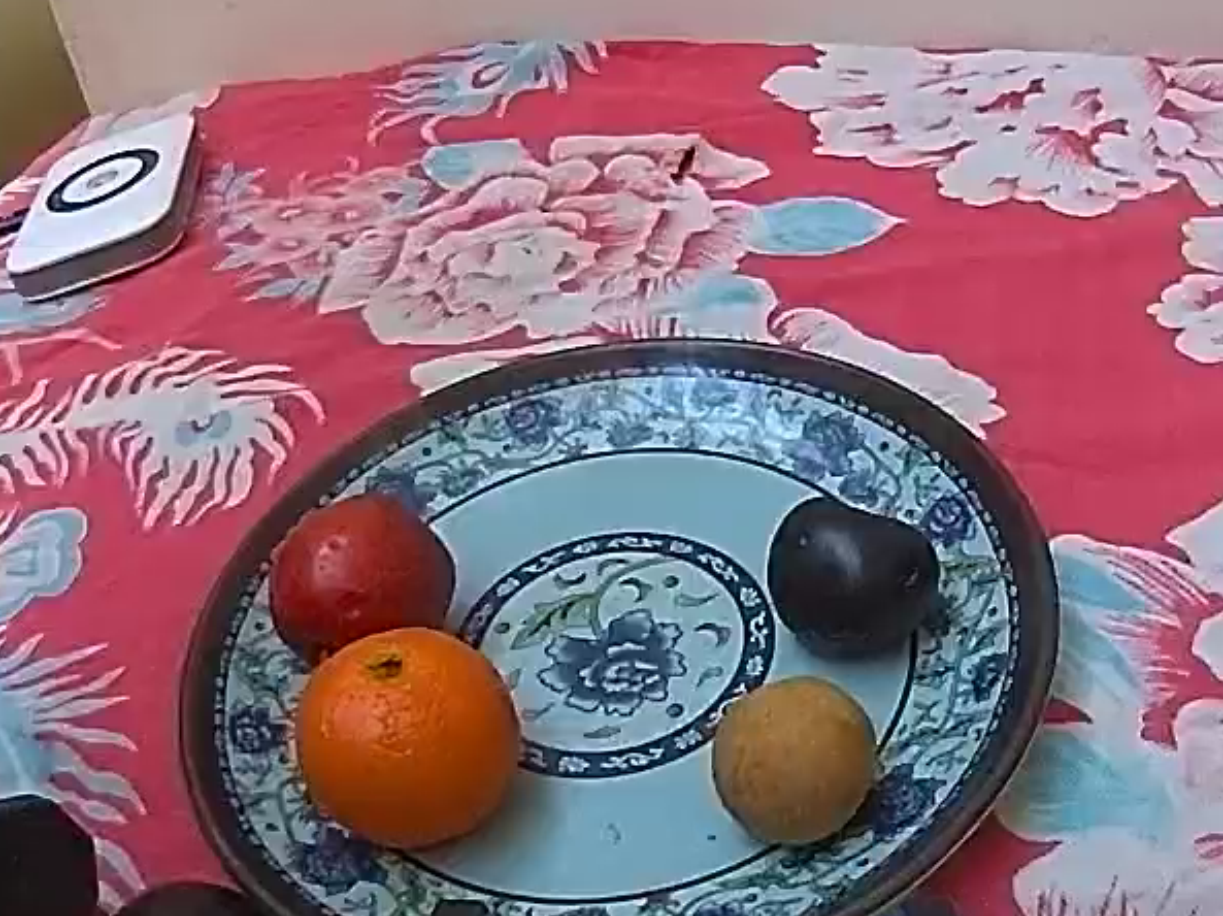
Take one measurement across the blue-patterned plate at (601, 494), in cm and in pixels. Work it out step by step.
True span ≈ 14.4 cm
Edge pixels: (185, 748), (1054, 603)
Span in the image = √((1054 - 185)² + (748 - 603)²) = 881 px
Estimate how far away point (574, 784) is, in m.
0.198
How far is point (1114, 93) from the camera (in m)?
0.361
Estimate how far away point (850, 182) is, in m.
0.334
